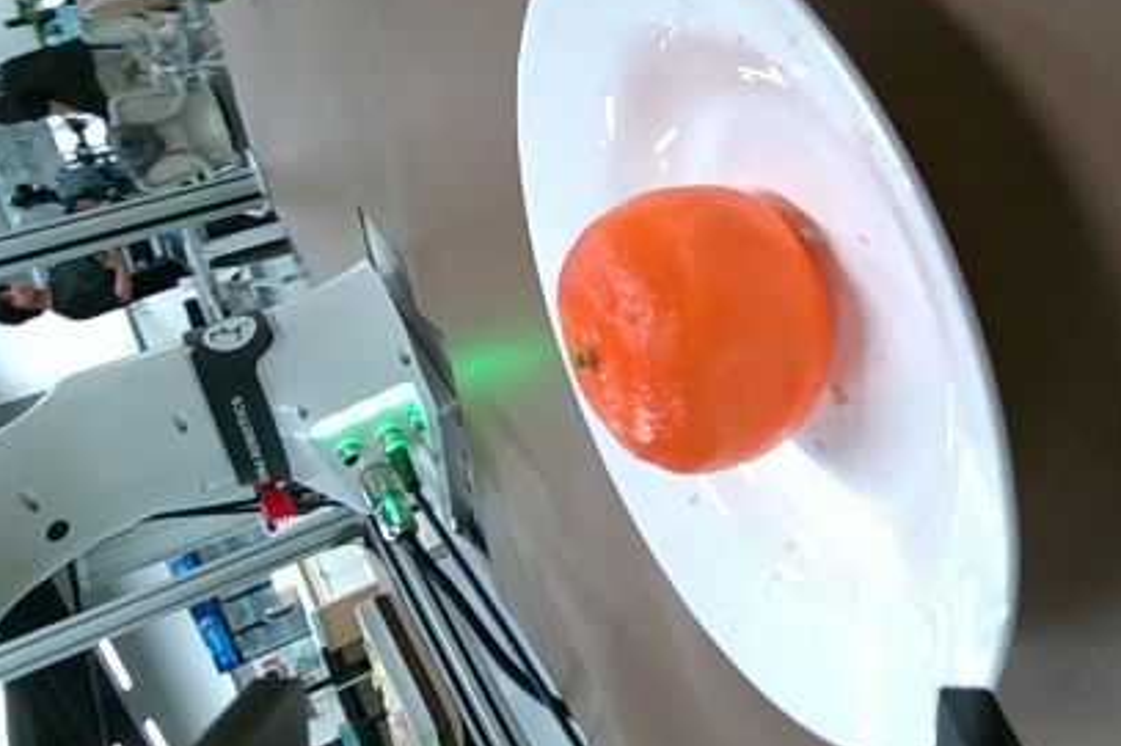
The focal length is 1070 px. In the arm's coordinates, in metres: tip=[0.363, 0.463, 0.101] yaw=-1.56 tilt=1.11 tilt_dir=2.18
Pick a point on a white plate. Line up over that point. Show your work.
White plate: at (844, 562)
Where the gripper would land: (991, 514)
Offset right in the picture ≈ -0.056 m
Offset up in the picture ≈ -0.078 m
Picture right, in the arm's axes = (cos(yaw), sin(yaw)) = (cos(-1.56), sin(-1.56)) = (0.011, -1.000)
Picture up, in the arm's axes = (-sin(yaw), cos(yaw)) = (1.000, 0.011)
Move = offset right × picture right + offset up × picture up = -0.056 × (0.011, -1.000) + (-0.078) × (1.000, 0.011) = (-0.079, 0.055) m
Goal = tip + move = (0.363, 0.463) + (-0.079, 0.055) = (0.284, 0.518) m
Distance to move = √((-0.079)² + 0.055²) = 0.096 m
Lined up to begin with (within 0.02 m)? 0.096 ≥ 0.02, so no
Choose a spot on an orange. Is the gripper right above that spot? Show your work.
Orange: at (698, 317)
Where the gripper would land: (991, 514)
Offset right in the picture ≈ -0.077 m
Offset up in the picture ≈ 0.004 m
Picture right, in the arm's axes = (cos(yaw), sin(yaw)) = (cos(-1.56), sin(-1.56)) = (0.011, -1.000)
Picture up, in the arm's axes = (-sin(yaw), cos(yaw)) = (1.000, 0.011)
Move = offset right × picture right + offset up × picture up = -0.077 × (0.011, -1.000) + 0.004 × (1.000, 0.011) = (0.003, 0.077) m
Goal = tip + move = (0.363, 0.463) + (0.003, 0.077) = (0.366, 0.540) m
Distance to move = √(0.003² + 0.077²) = 0.077 m
Lined up (within 0.02 m)? 0.077 ≥ 0.02, so no
